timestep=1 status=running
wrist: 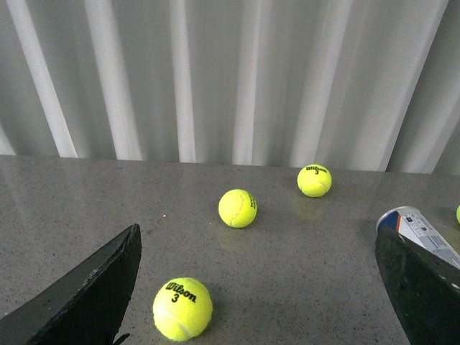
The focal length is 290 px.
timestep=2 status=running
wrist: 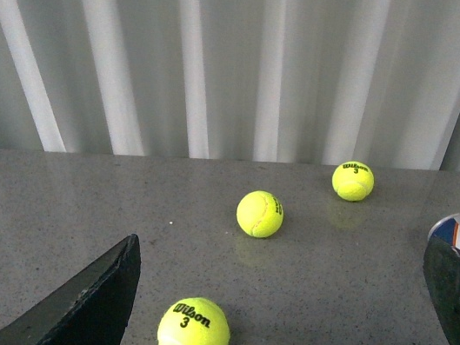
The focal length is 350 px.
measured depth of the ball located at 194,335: 306 millimetres
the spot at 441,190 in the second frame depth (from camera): 637 millimetres
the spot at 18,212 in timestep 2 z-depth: 540 millimetres
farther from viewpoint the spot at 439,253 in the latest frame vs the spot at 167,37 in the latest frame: The spot at 167,37 in the latest frame
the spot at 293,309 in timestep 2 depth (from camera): 399 millimetres
